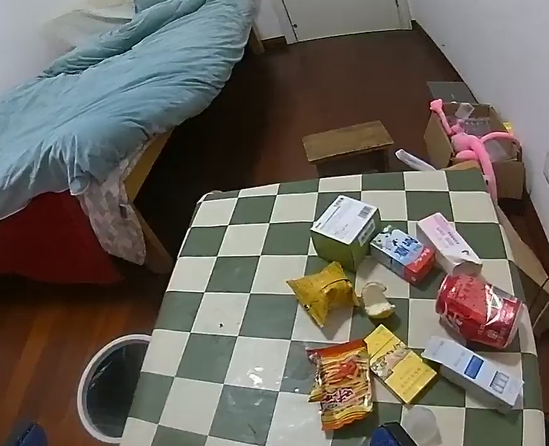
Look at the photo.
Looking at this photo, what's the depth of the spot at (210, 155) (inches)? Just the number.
70.8
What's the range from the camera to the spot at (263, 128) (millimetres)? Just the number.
1867
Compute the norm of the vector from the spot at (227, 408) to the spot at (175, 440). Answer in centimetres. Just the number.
8.5
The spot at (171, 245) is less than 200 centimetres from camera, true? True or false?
true
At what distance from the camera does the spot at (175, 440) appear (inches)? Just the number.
17.6
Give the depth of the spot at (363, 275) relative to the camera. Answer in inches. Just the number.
22.4
